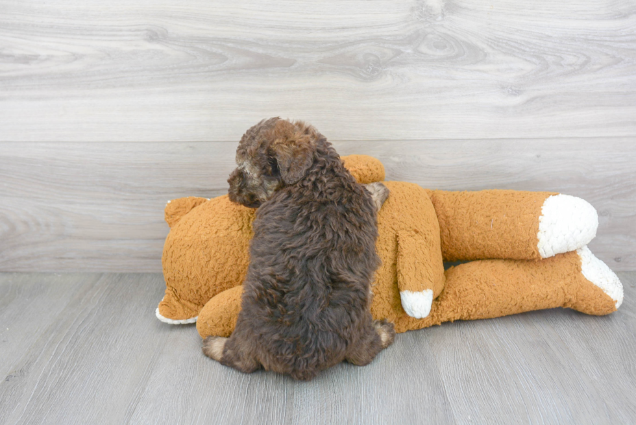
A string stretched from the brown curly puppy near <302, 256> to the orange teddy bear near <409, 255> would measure 14.1 centimetres.
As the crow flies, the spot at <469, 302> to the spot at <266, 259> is 26.0 centimetres.
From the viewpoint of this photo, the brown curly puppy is 56.8 centimetres away.
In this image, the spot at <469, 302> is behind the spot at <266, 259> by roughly 10.2 centimetres.
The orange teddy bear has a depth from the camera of 64.4 centimetres.
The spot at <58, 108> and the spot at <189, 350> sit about 36.5 centimetres from each other.
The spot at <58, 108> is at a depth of 75.7 centimetres.
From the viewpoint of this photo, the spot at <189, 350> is 66.2 centimetres away.
